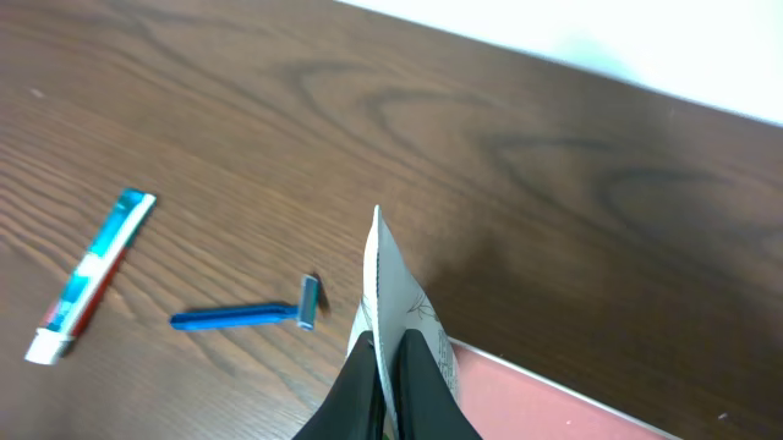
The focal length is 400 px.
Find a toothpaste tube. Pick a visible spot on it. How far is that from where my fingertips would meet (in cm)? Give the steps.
Where the fingertips would meet: at (387, 363), depth ≈ 9.5 cm
Toothpaste tube: at (66, 318), depth ≈ 29.4 cm
Forward = object depth - fingertip depth = 29.4 - 9.5 = 19.9 cm
Right of the fingertips ≈ -24.0 cm
Down from the fingertips ≈ 4.0 cm
Straight-line distance = sqrt(forward^2 + right^2 + down^2) = sqrt(19.9^2 + (-24.0)^2 + 4.0^2) = 31.4 cm
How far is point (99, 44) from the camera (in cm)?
40.4
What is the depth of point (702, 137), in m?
0.321
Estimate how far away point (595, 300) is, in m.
0.288
